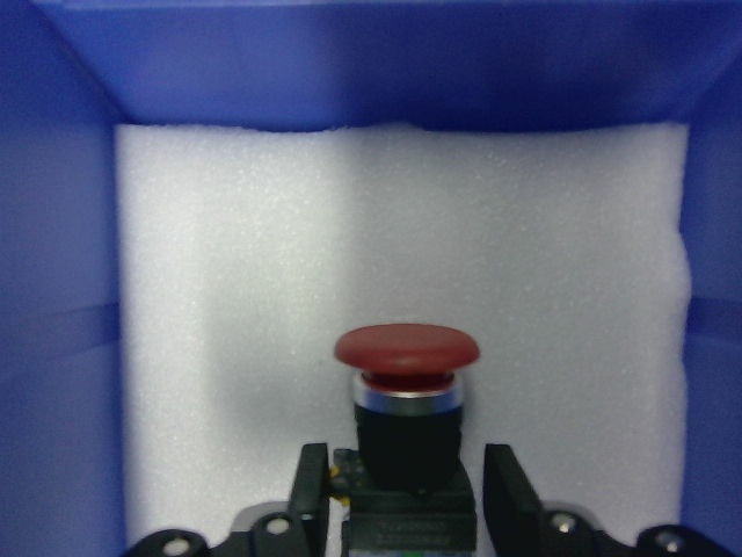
### so where's the red button relative to the camera? x, y, z please, in cm, axes x right, y down, z forward.
(1.0, 2.0, 14.0)

